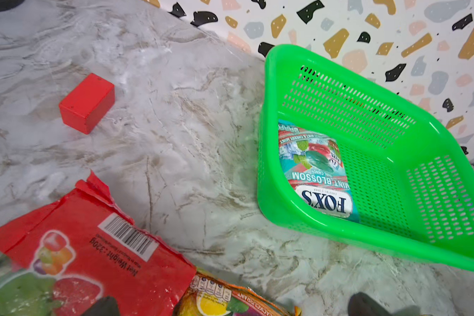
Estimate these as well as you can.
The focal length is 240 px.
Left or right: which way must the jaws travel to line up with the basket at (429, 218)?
Right.
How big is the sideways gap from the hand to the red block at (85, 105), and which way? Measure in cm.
Left: 15.4 cm.
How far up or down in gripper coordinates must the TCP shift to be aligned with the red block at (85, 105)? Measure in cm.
Up: 3.4 cm.
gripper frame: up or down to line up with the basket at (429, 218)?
Down.
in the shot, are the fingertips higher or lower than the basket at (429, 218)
Lower.
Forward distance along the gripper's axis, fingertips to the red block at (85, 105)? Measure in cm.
Approximately 19.0 cm.
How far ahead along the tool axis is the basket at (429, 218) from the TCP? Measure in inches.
Approximately 9.9 in.
